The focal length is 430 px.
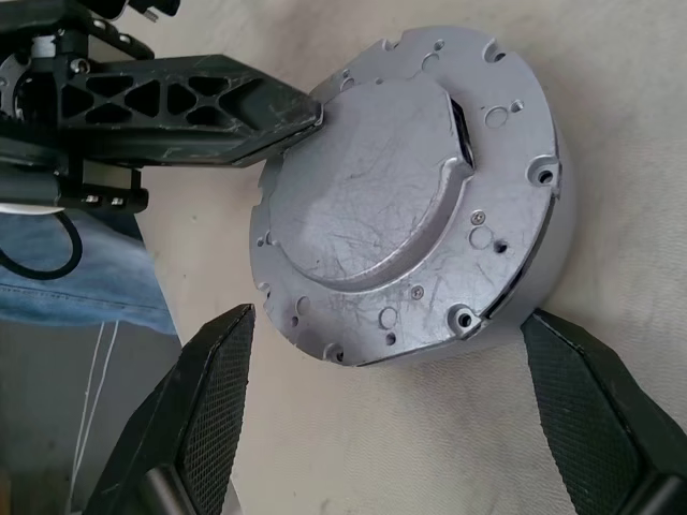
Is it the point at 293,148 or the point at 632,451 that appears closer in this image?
the point at 632,451

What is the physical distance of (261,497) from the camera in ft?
0.50

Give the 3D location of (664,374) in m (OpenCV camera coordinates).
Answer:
(0.069, 0.025, 0.088)

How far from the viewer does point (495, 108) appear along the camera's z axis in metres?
0.09

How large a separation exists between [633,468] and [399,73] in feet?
0.33

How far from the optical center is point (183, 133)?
11.1 cm

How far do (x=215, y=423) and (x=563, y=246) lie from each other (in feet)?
0.26

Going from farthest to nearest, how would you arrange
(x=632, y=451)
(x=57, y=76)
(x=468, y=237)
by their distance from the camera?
(x=57, y=76), (x=468, y=237), (x=632, y=451)

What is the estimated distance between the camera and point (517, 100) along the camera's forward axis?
3.54 inches

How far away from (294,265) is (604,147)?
0.271 feet

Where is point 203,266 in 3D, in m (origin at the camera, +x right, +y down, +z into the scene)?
(-0.067, 0.005, 0.212)

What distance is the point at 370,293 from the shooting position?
10.1 cm

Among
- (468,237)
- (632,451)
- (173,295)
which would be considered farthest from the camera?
(173,295)

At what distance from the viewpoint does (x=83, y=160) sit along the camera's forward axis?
0.12 m

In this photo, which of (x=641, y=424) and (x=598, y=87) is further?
(x=598, y=87)

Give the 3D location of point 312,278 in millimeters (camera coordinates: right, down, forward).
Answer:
(-6, 6, 109)

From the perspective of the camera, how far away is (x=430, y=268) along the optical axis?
9.3 cm

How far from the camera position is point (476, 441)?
0.11m

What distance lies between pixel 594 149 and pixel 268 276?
3.60 inches

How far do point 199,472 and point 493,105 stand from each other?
92mm

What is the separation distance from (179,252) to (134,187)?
3.63 inches

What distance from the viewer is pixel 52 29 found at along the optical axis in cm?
11.4

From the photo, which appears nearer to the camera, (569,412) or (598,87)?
(569,412)
